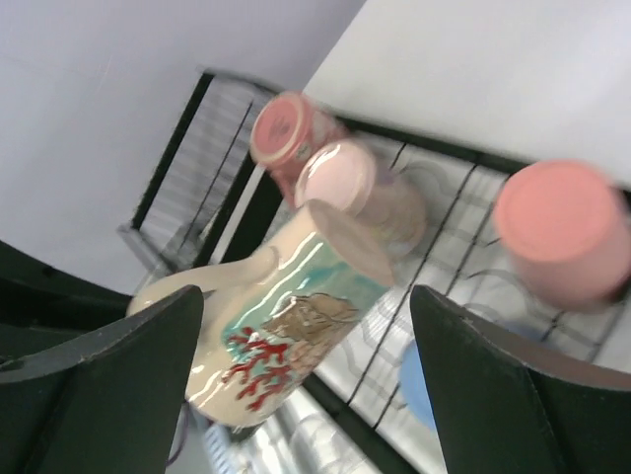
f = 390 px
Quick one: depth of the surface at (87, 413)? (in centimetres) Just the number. 7.3
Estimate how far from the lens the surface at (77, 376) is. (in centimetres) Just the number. 7.0
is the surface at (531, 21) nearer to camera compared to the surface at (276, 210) yes
